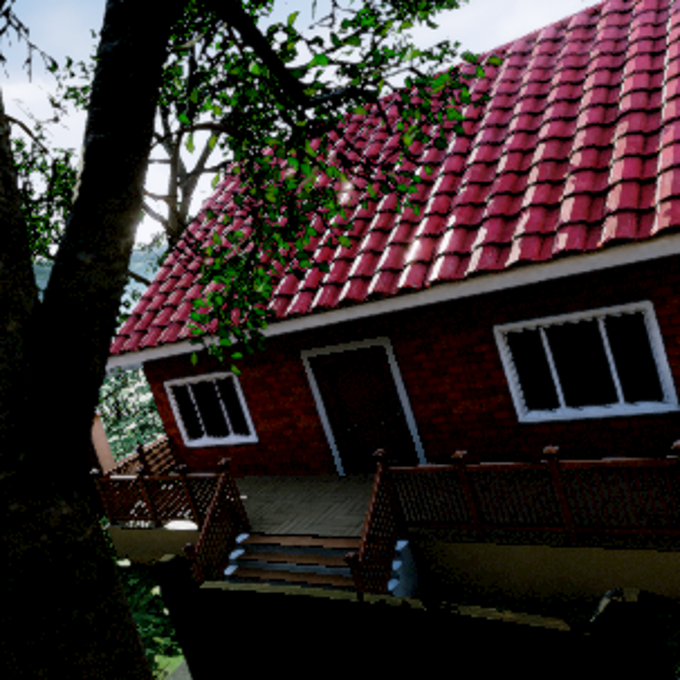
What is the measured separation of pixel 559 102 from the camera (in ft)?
35.7

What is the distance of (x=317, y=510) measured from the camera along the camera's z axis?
11.1 metres

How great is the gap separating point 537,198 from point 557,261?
1.20 m

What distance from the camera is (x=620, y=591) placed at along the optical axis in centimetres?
408

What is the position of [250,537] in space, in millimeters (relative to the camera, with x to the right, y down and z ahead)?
(-1407, 2975, 10942)

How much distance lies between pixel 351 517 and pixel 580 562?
3.39m

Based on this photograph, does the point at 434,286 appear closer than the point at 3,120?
No

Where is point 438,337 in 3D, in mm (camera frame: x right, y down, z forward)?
(1380, -60, 10560)

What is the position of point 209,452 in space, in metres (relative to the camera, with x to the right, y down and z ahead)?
(-2.61, 2.18, 14.04)

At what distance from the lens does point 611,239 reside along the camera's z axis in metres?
8.20

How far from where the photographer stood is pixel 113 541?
13222mm

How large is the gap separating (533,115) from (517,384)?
13.8 ft

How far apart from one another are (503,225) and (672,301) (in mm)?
2189

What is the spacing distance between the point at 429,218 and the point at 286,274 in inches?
105

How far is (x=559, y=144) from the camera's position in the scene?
10201 mm

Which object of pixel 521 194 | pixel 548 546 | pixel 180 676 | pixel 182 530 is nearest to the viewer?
pixel 548 546

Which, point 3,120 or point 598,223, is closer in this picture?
point 3,120

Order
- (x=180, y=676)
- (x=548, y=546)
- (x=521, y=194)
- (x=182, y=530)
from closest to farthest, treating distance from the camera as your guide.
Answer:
(x=548, y=546) < (x=180, y=676) < (x=521, y=194) < (x=182, y=530)

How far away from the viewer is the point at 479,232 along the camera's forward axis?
9.80m

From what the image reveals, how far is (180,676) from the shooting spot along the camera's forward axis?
30.3 feet

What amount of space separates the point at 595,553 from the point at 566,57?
7.74 m

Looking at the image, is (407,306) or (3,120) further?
(407,306)

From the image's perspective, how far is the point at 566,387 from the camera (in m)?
9.81
